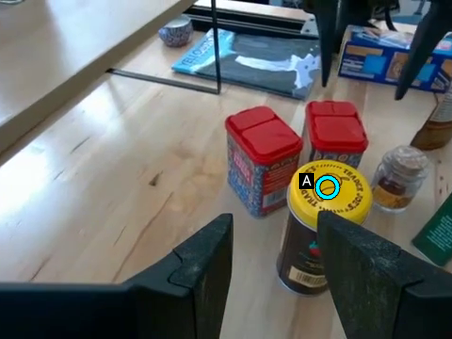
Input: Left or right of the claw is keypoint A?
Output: right
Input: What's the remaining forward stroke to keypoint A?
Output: 71 millimetres
